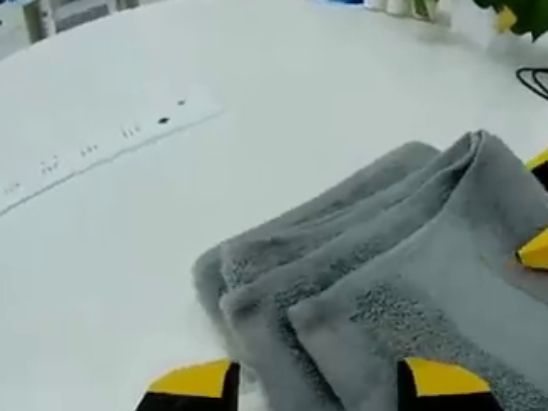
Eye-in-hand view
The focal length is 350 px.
Find the depth of the flat panel at (86, 154). A rough figure will do. Answer: 0.29m
Could you estimate how far the white table at (60, 298) is from the camera? A rough figure will do. Answer: 0.18m
The spot at (92, 44) — depth? A rough figure will do. Answer: 0.53m
I'd like the distance from the camera to the spot at (393, 323). A rough figure will do. Answer: 0.12m
Compute the depth of the spot at (276, 371) in camera coordinates. A rough figure will do. Answer: 0.12m
Which one is more in the foreground, the spot at (91, 214) or the spot at (333, 371)? Answer: the spot at (333, 371)
Does the gap between the lens and the spot at (361, 76) exceed 0.3m? Return a boolean. Answer: true
